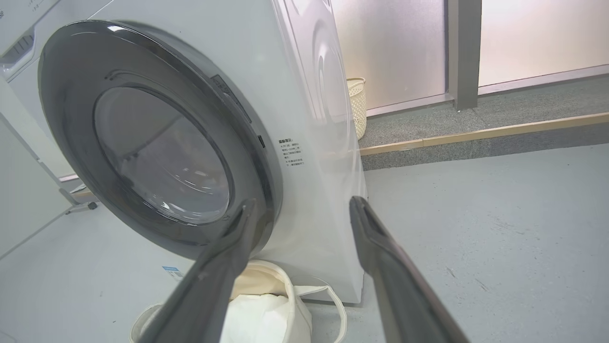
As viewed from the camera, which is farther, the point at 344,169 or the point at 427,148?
the point at 427,148

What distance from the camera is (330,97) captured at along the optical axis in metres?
0.469

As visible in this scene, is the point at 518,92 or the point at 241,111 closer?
the point at 241,111

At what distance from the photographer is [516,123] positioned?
2.758ft

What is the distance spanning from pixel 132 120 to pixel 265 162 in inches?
12.09

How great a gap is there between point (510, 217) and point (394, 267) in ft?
2.727

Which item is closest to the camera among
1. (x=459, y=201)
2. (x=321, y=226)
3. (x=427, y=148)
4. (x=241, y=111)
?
(x=241, y=111)

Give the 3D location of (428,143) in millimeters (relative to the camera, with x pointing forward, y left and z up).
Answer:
(942, -510, 105)

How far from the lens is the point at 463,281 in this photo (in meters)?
0.560

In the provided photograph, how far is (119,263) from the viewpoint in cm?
106.3

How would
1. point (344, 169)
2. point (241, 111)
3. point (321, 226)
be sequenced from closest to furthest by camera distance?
point (241, 111) → point (321, 226) → point (344, 169)

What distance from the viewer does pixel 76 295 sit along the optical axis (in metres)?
0.951

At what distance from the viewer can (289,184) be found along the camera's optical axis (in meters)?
0.402

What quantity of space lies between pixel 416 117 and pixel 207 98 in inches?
41.63

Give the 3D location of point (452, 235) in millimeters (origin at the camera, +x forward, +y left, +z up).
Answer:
(677, -441, -191)

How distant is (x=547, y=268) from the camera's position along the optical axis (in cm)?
51.8

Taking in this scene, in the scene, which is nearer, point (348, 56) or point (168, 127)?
point (168, 127)

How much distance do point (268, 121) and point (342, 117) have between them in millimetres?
264

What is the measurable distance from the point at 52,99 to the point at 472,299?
95.7 centimetres

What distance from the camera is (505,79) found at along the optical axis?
3.413 feet

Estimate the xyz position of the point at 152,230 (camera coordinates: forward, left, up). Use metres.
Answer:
(0.533, 0.344, -0.139)

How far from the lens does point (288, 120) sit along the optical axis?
338 millimetres

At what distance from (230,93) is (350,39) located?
3.167 ft
